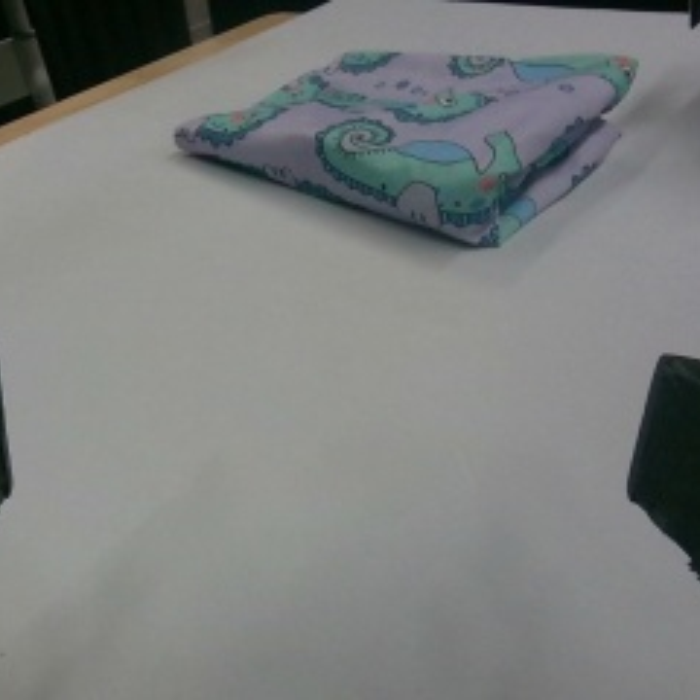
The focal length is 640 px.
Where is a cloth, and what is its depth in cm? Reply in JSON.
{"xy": [441, 138], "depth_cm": 28.4}
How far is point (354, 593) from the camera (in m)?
0.170
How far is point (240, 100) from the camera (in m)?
0.460
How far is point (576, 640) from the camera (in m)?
0.154
